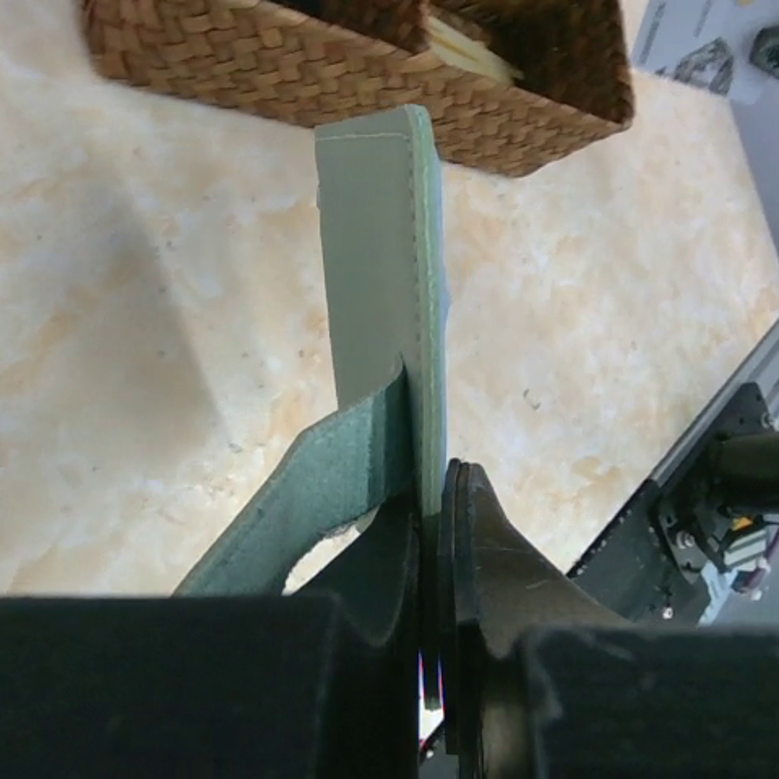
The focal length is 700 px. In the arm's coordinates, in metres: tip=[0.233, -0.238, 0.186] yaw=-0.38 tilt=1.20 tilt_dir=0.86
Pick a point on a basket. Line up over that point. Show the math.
Basket: at (268, 60)
Where the gripper would land: (164, 506)
Error right in the image ≈ 0.005 m
Error up in the image ≈ 0.169 m
Image right, in the arm's axes = (cos(yaw), sin(yaw)) = (cos(-0.38), sin(-0.38)) = (0.929, -0.371)
Image up, in the arm's axes = (-sin(yaw), cos(yaw)) = (0.371, 0.929)
Move = error right · image right + error up · image up = 0.005 · (0.929, -0.371) + 0.169 · (0.371, 0.929) = (0.067, 0.155) m
New position = tip + move = (0.233, -0.238) + (0.067, 0.155) = (0.300, -0.083) m
Distance to move = √(0.067² + 0.155²) = 0.169 m
Already lined up (within 0.02 m)? 0.169 ≥ 0.02, so no
